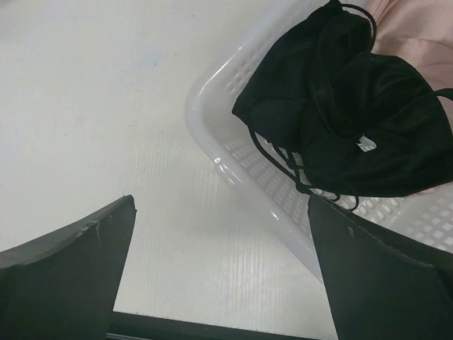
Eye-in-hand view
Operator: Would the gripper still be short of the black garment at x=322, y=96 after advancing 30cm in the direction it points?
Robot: No
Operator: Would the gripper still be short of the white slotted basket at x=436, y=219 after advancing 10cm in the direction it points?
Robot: No
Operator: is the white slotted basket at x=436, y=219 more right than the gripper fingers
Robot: Yes
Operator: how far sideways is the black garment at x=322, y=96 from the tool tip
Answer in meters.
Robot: Right: 0.082m
